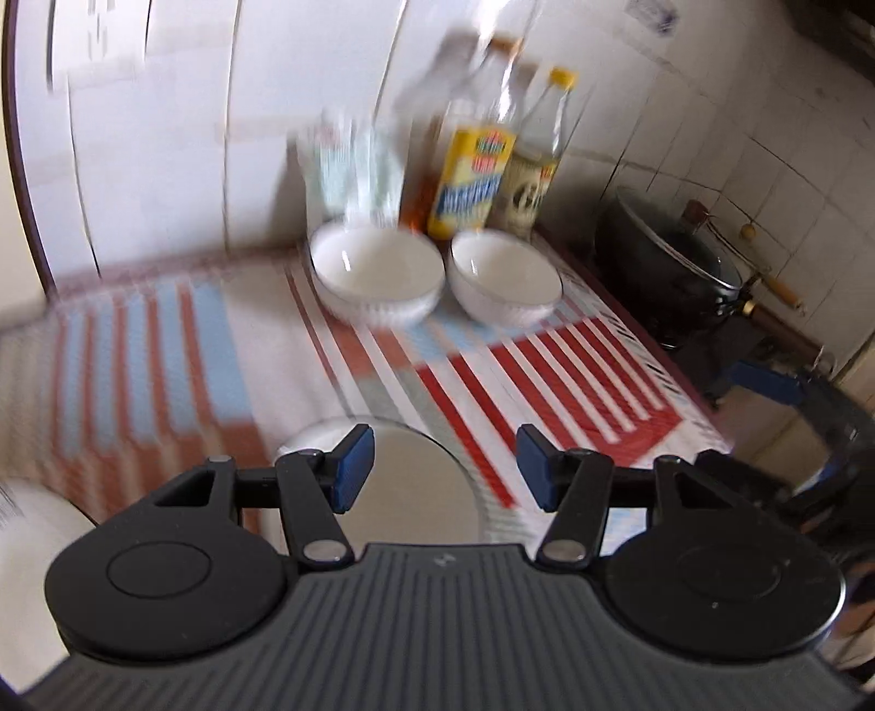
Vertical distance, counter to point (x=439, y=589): 20.0 cm
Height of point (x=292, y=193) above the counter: 5.5 cm
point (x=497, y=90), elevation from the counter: 19.7 cm
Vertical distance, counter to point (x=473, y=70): 20.8 cm
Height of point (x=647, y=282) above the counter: 4.1 cm
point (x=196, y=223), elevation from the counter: 3.3 cm
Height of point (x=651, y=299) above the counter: 2.2 cm
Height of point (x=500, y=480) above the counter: 0.0 cm
